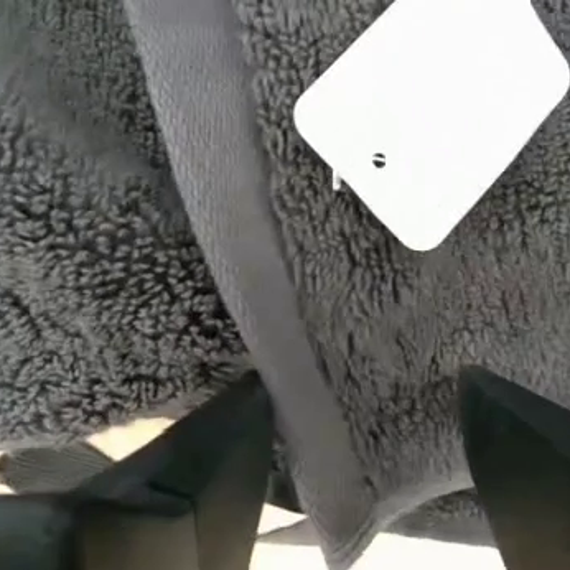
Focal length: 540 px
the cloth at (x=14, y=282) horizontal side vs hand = Left.
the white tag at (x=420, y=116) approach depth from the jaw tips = 2.6 cm.
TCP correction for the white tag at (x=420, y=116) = Right by 1.1 cm, then up by 5.4 cm.
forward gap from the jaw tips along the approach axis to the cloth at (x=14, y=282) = 1.9 cm.
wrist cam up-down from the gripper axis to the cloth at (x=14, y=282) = Up by 1.8 cm.
